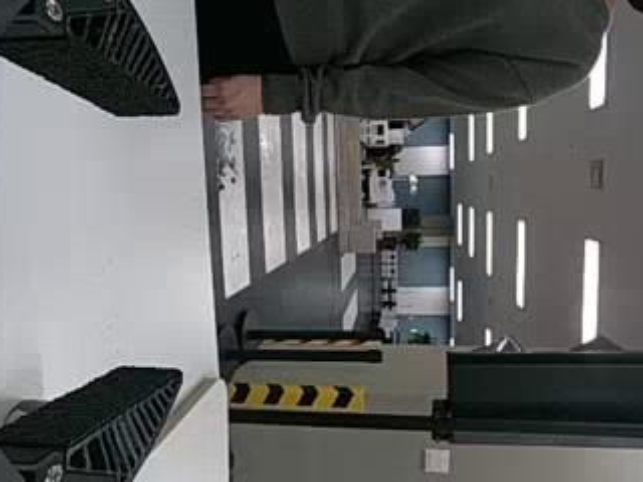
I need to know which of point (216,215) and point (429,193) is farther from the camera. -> Point (429,193).
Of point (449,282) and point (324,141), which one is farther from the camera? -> Point (449,282).
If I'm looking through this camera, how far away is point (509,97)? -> About 0.73 m.
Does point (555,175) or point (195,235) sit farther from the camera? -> Point (555,175).
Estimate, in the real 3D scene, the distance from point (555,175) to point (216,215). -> About 3.98 m.
